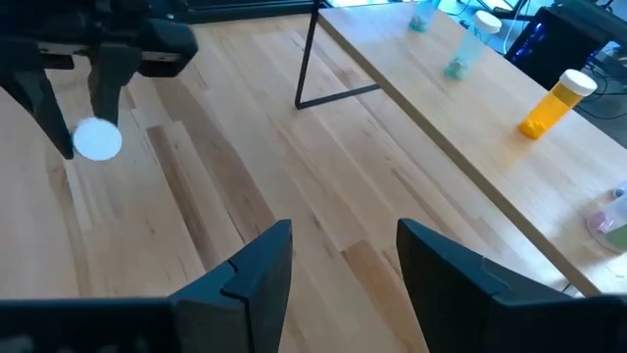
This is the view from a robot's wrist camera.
Input: In the wrist camera image, what side-to-side and up-down translation aligns the tool tip with the light-blue bottle seen at 418,18? No need to be exact.
Output: Just 0.11 m to the right and 0.10 m up.
Input: how far forward must the claw go to be level with the light-blue bottle seen at 418,18
No need to be exact.
Output: Approximately 0.33 m.
